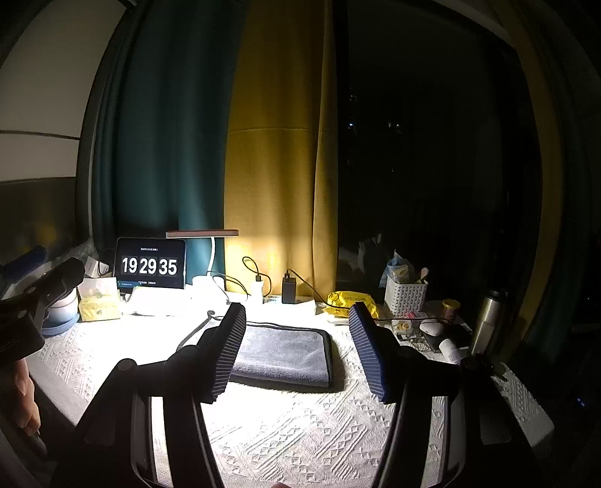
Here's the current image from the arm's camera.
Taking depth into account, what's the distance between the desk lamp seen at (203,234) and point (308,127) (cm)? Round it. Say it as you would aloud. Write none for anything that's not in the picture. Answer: Thirty-seven centimetres
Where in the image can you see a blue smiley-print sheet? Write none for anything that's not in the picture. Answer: none
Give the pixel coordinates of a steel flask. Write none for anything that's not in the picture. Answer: (488,322)
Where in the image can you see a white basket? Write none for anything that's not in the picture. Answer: (406,296)
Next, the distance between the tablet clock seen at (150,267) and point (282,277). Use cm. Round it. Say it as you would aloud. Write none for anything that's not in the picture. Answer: Forty-one centimetres
